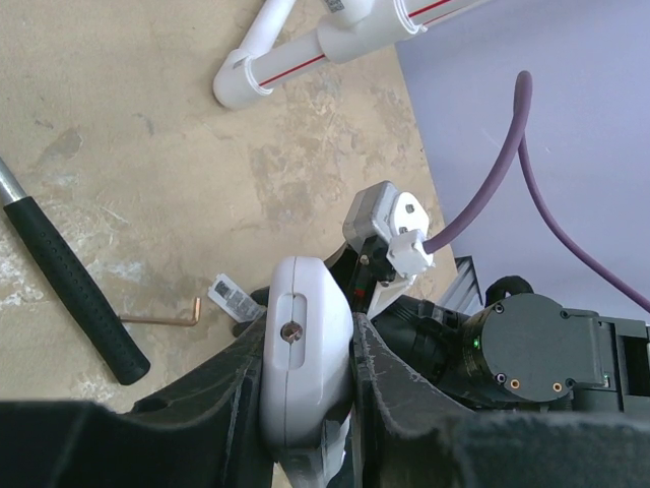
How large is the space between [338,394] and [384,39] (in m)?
0.24

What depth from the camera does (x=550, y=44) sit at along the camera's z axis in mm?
612

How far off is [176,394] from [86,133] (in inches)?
10.50

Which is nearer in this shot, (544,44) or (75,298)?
(75,298)

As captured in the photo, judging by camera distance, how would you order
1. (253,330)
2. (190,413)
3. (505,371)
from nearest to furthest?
(190,413) → (253,330) → (505,371)

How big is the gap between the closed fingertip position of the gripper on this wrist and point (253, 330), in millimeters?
32

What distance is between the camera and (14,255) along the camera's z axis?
249 mm

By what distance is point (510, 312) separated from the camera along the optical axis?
229mm

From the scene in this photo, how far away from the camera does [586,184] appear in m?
0.65

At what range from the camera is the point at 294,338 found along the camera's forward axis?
100 mm

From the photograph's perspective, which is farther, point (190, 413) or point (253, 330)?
point (253, 330)

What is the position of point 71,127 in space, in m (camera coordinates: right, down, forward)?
(-0.162, -0.074, 0.283)

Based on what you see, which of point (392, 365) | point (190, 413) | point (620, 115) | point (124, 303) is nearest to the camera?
point (190, 413)

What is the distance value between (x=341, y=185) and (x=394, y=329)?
261 millimetres

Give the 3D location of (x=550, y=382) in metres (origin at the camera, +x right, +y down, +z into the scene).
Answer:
(0.117, 0.072, 0.220)

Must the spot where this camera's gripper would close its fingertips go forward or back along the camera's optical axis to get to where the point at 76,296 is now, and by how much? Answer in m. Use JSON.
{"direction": "forward", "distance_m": 0.110}

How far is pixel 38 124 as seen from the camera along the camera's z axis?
0.880 ft

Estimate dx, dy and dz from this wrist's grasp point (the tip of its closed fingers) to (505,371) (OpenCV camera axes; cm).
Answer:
(9.5, 4.0, 7.1)

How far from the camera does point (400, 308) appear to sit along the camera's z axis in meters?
0.29

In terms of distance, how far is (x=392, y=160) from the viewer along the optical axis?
2.035 ft

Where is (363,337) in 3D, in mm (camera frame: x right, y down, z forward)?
(10, 25, 116)

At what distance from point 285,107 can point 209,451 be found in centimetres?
42.9

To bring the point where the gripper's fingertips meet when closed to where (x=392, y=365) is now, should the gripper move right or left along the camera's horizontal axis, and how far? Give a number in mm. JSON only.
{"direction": "right", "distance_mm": 17}

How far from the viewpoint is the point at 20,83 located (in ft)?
0.87

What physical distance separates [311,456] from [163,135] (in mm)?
296

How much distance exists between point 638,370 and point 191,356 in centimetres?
31.1

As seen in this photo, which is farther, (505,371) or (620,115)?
(620,115)
